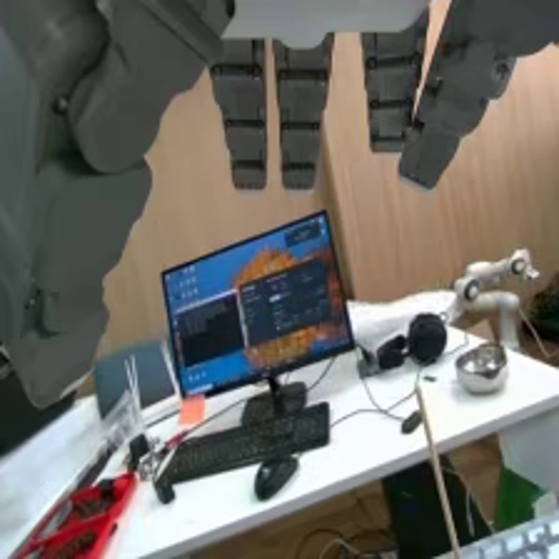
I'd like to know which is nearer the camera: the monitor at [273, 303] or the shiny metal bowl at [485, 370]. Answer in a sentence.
That would be the shiny metal bowl.

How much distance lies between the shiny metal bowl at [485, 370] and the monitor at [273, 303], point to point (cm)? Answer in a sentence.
It's about 56.1 centimetres.

